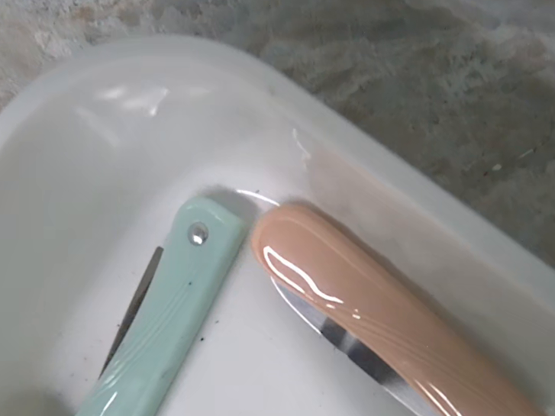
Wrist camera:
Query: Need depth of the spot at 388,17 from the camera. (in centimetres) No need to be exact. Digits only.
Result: 17
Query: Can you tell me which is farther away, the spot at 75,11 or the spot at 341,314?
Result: spot at 75,11
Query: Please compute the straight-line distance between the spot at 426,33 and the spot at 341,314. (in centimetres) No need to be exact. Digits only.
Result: 8
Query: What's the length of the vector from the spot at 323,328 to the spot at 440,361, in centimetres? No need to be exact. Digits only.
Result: 3
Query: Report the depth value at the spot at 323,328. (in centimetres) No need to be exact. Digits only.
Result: 15
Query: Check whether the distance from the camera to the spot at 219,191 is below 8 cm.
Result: no
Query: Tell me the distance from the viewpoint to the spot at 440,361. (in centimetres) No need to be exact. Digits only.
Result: 14
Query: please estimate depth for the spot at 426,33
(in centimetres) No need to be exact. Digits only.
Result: 16
